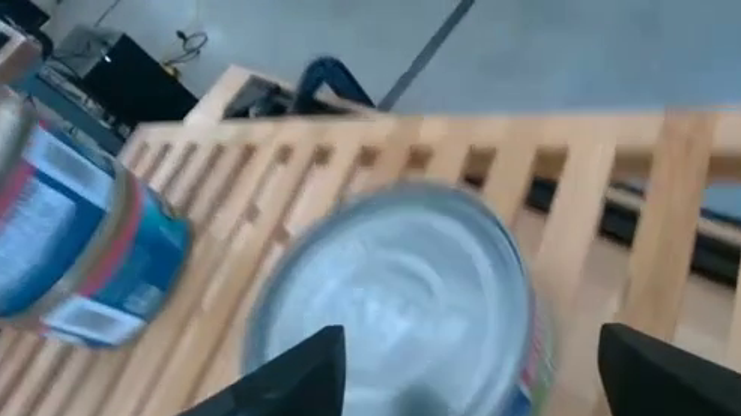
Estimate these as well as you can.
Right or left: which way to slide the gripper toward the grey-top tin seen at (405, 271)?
Left.
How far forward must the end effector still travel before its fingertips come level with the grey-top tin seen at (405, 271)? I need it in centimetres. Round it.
3cm.
